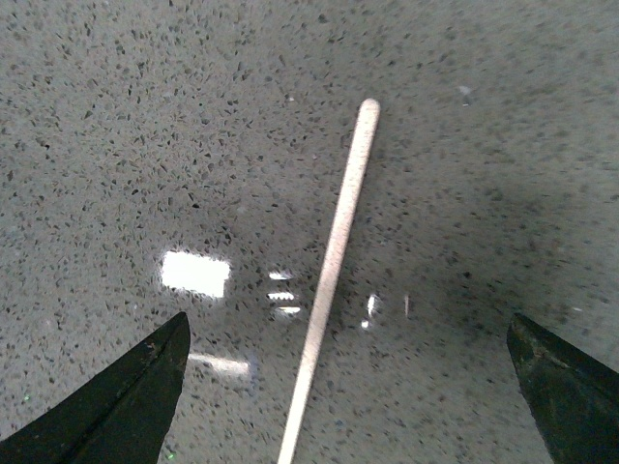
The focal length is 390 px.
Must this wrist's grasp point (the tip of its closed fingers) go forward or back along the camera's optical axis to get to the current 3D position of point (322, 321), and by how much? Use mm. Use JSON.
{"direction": "forward", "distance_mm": 53}

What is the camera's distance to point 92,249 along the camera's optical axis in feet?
0.522

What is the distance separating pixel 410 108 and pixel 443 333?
89mm

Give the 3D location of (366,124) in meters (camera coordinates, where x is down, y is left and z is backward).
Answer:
(-0.041, -0.021, -0.142)

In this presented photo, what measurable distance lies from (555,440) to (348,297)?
84 mm

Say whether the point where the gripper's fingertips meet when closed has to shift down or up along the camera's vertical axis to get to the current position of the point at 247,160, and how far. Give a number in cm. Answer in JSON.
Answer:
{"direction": "up", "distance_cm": 5.2}

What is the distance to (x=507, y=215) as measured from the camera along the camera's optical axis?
5.84 inches

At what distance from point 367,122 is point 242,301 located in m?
0.086

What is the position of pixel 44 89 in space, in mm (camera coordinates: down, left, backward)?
(-60, 107, -154)

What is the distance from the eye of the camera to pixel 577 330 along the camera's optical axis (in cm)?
15.1

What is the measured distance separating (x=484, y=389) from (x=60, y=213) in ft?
0.618

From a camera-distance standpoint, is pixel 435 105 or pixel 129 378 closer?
pixel 129 378

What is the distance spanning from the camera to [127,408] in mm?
70

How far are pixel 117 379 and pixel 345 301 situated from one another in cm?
9.7

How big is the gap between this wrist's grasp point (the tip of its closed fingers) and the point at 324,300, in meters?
0.053

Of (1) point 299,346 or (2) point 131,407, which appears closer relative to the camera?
(2) point 131,407

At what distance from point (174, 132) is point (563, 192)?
0.503 ft

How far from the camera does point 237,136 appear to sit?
0.152 meters

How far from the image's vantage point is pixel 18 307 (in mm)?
163

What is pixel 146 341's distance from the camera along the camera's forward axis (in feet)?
0.275

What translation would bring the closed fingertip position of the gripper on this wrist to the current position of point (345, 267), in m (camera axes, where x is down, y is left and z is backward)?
(-0.010, -0.006, -0.054)

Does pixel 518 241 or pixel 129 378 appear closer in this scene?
pixel 129 378

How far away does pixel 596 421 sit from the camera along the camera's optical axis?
0.073 m

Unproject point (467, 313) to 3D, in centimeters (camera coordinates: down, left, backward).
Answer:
(3.1, -6.3, -15.3)

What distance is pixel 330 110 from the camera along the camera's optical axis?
149 millimetres
